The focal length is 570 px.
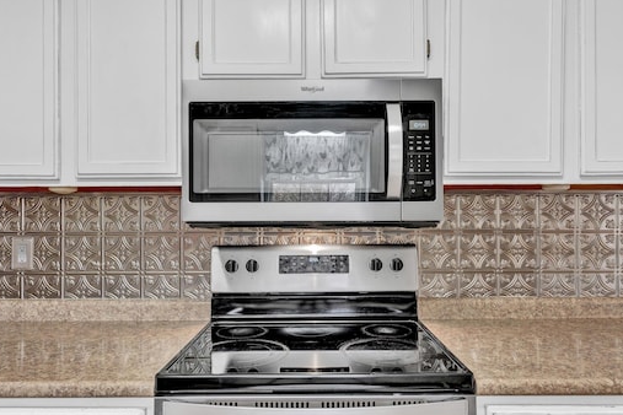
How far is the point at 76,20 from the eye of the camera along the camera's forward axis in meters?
1.66

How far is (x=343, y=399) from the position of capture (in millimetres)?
1202

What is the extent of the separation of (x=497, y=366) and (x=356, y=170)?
0.63 metres

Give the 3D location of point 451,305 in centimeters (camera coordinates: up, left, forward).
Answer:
(-33, -47, 191)

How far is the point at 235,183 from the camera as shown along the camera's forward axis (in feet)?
5.26

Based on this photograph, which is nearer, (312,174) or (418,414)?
(418,414)

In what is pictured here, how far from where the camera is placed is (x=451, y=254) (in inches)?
77.1

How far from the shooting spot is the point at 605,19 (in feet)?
5.39

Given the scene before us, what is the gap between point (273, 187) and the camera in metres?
1.60

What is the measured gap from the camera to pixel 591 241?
1.95m

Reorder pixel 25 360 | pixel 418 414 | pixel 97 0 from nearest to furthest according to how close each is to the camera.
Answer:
1. pixel 418 414
2. pixel 25 360
3. pixel 97 0

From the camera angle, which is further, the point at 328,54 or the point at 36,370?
the point at 328,54

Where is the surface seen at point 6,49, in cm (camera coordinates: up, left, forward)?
(45, 87, 165)

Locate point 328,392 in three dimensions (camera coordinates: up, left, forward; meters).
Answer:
(-0.39, -0.04, 1.21)

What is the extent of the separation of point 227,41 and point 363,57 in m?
0.39

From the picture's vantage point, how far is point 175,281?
6.44ft

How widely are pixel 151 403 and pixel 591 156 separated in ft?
4.40

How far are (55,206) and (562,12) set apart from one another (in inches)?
67.8

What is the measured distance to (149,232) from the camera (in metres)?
1.96

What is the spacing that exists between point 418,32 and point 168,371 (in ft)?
3.71

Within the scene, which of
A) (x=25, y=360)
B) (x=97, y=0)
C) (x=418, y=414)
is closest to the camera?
(x=418, y=414)

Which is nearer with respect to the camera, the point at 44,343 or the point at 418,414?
the point at 418,414

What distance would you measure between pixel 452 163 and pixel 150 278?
1077 millimetres
